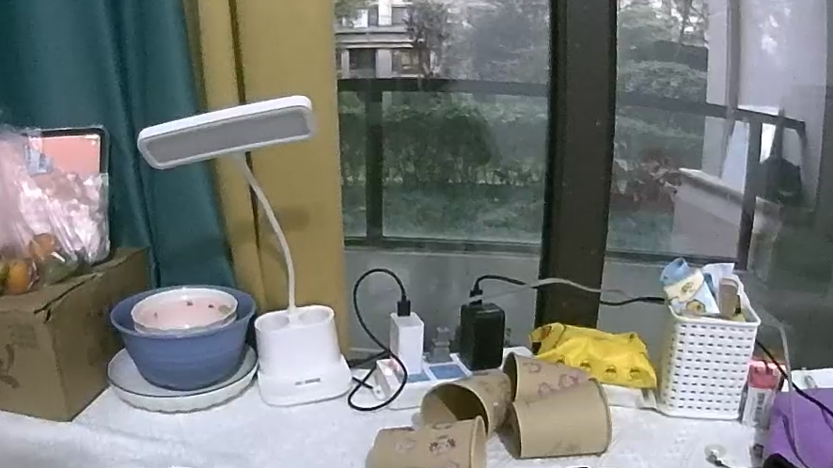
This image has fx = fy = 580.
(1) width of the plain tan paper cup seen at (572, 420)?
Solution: Maybe 6.0 centimetres.
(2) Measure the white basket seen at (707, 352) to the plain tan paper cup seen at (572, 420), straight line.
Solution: approx 18.3 centimetres
